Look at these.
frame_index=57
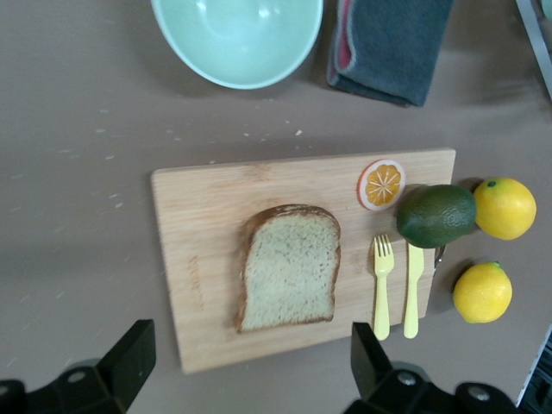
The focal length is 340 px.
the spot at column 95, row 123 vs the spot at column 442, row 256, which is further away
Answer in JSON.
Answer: {"value": "spot at column 442, row 256"}
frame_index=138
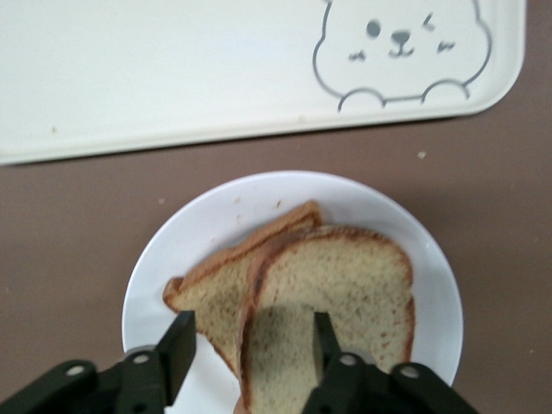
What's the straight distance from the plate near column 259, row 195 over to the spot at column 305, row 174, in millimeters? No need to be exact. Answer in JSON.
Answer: {"value_mm": 31}
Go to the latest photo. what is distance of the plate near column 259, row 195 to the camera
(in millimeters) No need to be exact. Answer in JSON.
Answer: {"value_mm": 208}
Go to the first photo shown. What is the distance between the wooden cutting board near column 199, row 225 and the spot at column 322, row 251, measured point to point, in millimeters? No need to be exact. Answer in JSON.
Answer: {"value_mm": 130}
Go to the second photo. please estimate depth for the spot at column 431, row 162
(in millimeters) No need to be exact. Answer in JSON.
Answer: {"value_mm": 233}
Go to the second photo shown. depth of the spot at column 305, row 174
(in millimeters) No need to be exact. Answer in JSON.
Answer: {"value_mm": 202}
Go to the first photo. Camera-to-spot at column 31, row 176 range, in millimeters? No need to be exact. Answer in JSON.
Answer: {"value_mm": 281}
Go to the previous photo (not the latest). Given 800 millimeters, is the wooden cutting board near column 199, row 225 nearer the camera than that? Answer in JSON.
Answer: {"value": true}
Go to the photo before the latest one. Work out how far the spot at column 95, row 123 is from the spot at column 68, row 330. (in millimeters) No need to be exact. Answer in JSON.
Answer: {"value_mm": 214}
